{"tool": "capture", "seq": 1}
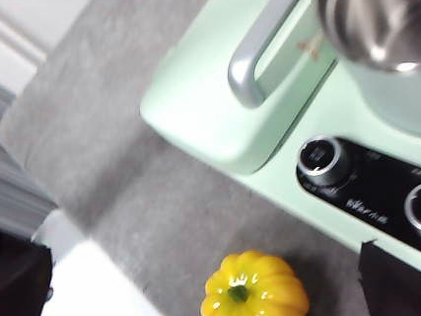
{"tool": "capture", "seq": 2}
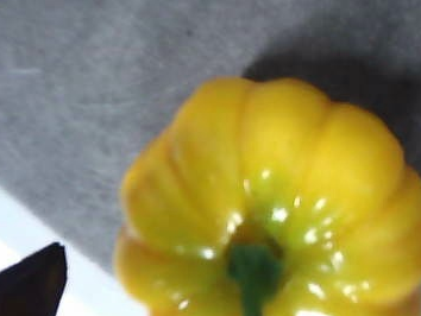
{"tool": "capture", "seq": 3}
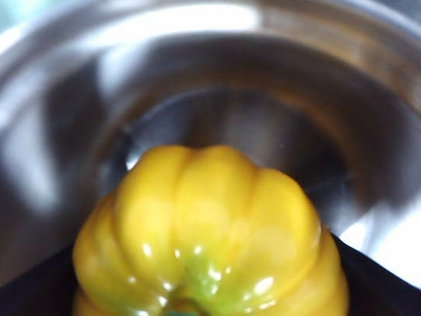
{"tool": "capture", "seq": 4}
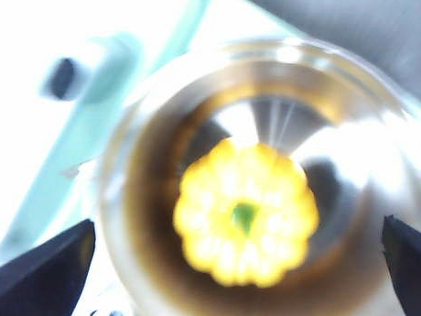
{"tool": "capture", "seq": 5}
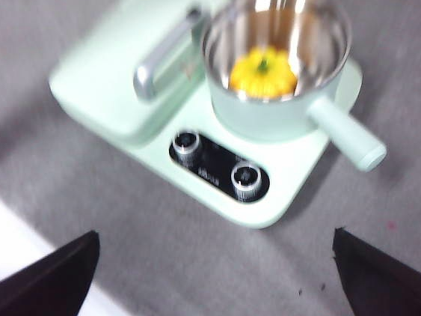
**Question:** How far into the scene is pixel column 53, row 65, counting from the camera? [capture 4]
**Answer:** About 21 cm.

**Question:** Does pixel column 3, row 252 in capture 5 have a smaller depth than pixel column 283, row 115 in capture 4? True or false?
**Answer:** False.

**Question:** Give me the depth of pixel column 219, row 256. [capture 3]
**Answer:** About 7 cm.

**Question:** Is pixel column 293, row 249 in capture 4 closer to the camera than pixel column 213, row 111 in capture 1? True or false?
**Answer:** True.

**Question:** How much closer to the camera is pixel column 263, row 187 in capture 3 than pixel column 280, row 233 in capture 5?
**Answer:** 32 cm.

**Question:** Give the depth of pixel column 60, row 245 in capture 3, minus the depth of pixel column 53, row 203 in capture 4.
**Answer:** -12 cm.

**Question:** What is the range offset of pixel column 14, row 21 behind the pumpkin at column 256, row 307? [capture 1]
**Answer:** About 106 cm.

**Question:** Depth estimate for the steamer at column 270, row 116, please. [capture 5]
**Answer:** About 35 cm.

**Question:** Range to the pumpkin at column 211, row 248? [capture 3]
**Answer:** About 7 cm.

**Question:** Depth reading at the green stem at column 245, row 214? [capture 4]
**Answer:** About 22 cm.

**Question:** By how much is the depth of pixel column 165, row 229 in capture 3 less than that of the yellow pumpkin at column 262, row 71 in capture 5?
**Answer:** 31 cm.

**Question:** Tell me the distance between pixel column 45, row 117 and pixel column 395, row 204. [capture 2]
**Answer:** About 12 cm.

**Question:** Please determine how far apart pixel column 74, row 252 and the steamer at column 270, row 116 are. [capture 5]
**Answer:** About 27 cm.

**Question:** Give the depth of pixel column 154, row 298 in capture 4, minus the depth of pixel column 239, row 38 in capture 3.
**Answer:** 11 cm.

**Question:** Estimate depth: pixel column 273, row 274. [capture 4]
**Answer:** About 22 cm.

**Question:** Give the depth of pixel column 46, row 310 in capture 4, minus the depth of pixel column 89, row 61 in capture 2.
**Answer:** -8 cm.

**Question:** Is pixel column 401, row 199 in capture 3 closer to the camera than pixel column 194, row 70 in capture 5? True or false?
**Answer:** True.

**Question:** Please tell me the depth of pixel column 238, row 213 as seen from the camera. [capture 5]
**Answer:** About 37 cm.

